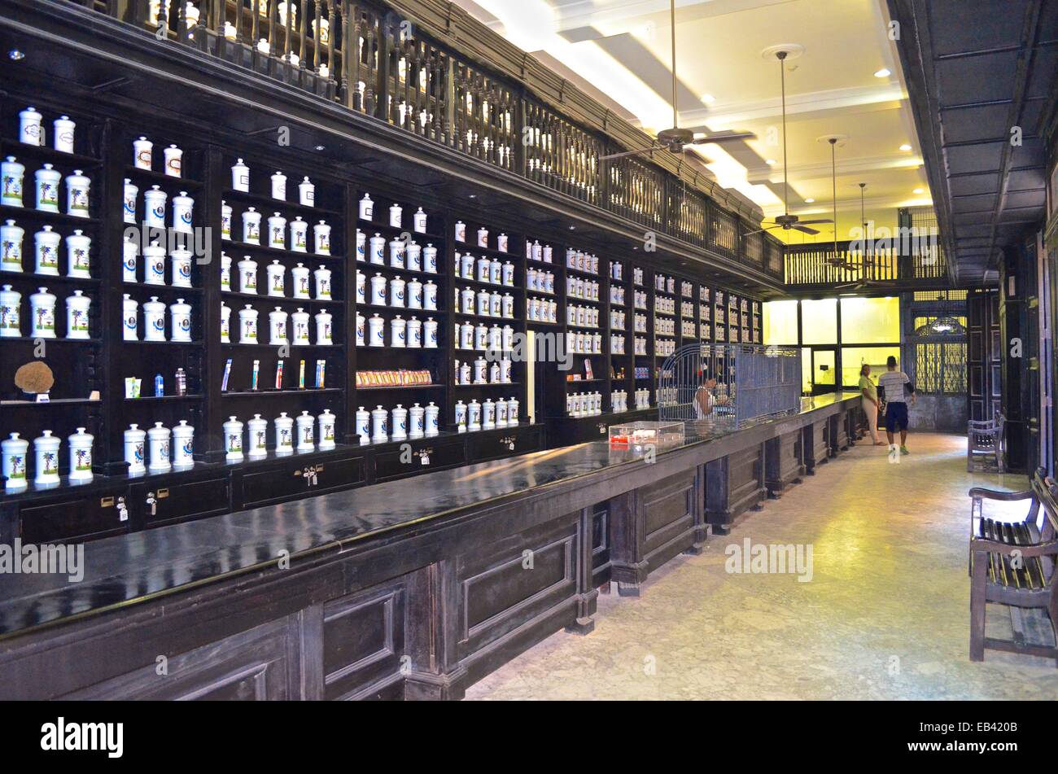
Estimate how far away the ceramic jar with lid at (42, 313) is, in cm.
384.0
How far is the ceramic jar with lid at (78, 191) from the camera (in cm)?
396.7
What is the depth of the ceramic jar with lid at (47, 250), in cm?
385.5
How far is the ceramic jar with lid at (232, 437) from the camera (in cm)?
463.3
